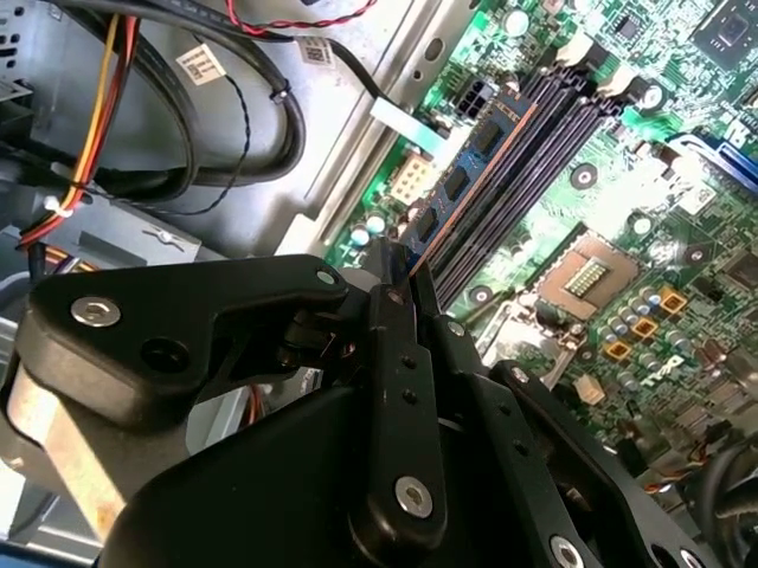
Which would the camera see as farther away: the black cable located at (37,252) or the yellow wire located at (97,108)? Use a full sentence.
For the black cable located at (37,252) versus the yellow wire located at (97,108), the deeper object is the black cable.
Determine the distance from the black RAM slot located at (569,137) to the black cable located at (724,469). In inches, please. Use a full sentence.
As the crow flies, the black RAM slot located at (569,137) to the black cable located at (724,469) is 7.2 inches.
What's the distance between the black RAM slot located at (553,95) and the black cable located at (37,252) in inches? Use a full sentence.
The straight-line distance between the black RAM slot located at (553,95) and the black cable located at (37,252) is 8.4 inches.
